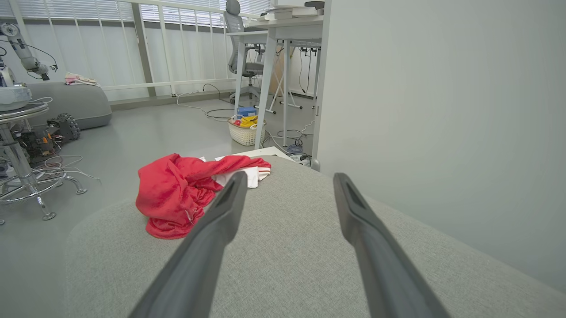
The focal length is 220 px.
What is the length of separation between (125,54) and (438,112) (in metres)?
2.941

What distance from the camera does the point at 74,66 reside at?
81.59 inches

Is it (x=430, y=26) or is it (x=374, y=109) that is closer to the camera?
(x=430, y=26)

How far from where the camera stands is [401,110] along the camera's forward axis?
557 millimetres

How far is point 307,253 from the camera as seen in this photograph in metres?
0.309

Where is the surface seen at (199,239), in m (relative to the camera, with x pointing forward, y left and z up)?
(0.070, 0.027, -0.027)

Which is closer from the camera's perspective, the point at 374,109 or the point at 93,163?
the point at 374,109

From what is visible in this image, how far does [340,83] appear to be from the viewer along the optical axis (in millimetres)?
679

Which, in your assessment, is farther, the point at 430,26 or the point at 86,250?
the point at 430,26

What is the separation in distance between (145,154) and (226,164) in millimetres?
1271

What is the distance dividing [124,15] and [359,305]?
3.073 m

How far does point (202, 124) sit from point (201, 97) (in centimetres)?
108.1

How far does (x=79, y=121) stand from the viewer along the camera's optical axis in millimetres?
1771

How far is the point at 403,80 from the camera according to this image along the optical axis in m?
0.532

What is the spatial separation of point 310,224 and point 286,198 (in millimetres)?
83

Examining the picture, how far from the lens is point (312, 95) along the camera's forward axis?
2.651m

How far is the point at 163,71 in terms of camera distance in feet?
8.488

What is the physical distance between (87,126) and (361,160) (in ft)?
7.555

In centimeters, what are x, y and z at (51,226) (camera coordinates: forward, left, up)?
(84.8, 95.4, -28.3)

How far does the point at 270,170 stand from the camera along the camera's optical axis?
55.1 centimetres

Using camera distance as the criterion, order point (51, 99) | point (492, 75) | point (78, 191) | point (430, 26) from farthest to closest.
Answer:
point (51, 99) > point (78, 191) > point (430, 26) > point (492, 75)

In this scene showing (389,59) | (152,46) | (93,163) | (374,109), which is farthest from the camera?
(152,46)

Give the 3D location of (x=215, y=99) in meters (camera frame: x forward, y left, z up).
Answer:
(3.058, 0.944, 0.841)
